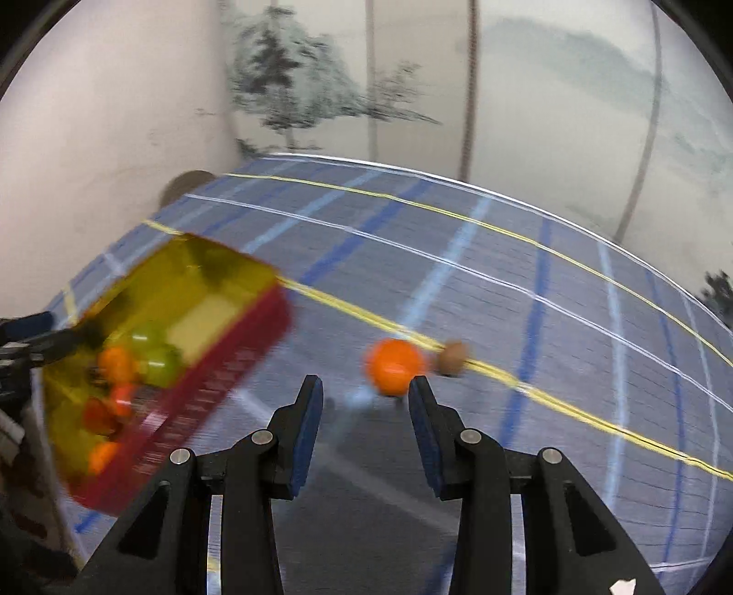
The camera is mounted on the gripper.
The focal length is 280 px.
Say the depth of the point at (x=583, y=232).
The camera is 13.4 inches from the point at (x=583, y=232).
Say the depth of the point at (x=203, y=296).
About 9.9 inches.
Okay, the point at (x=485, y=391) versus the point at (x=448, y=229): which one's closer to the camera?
That's the point at (x=485, y=391).
